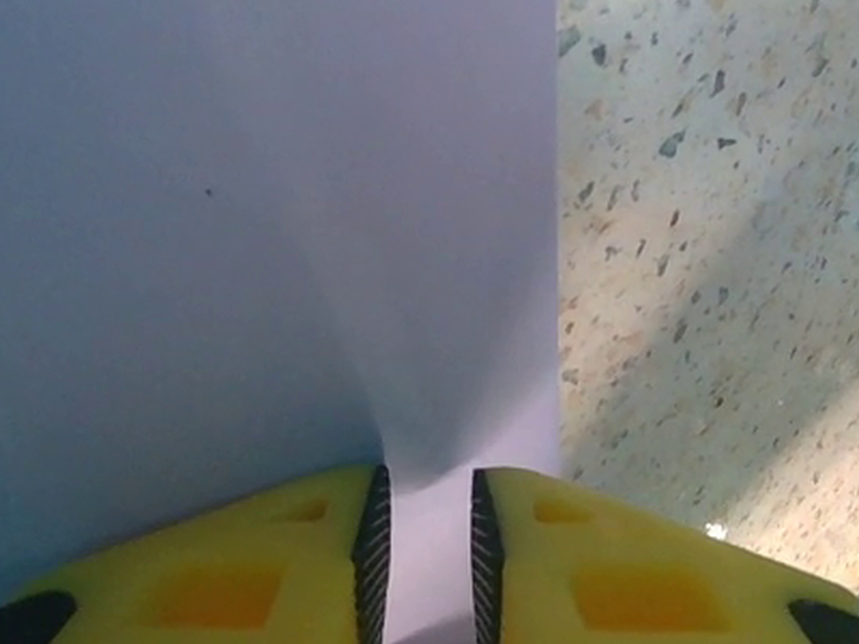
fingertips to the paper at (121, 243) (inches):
left: 0.9, up: 1.6, back: 0.5
